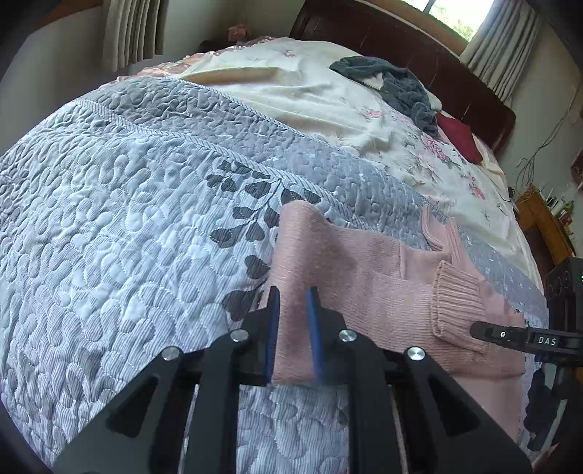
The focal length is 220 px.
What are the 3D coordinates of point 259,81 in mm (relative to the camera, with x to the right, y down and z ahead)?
(-84, -400, 460)

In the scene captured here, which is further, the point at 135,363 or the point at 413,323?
the point at 413,323

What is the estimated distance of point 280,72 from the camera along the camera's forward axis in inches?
19.00

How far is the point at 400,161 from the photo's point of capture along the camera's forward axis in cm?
49.0

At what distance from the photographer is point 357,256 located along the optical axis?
24.6 centimetres

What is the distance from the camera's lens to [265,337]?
0.080m

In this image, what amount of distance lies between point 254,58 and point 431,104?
3.374 feet

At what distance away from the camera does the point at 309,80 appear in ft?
1.889

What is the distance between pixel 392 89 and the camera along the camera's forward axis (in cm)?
76.6

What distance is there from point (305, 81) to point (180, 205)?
0.587 meters

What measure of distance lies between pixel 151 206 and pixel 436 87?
70.00 inches

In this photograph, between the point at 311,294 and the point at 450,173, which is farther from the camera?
the point at 450,173

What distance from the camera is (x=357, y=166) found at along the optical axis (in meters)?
0.339

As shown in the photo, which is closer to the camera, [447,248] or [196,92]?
[196,92]

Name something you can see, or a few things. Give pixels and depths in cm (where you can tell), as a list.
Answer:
- cream floral sheet (328, 106): 50.2 cm
- pink knit sweater (368, 276): 20.9 cm
- wooden side cabinet (547, 226)
- red cloth (459, 134): 87.8 cm
- dark grey garment (396, 87): 76.2 cm
- dark wooden headboard (400, 39)

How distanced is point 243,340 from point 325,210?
0.675ft

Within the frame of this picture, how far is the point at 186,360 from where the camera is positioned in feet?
0.220

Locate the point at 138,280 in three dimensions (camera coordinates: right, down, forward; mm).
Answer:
(-122, 32, 144)
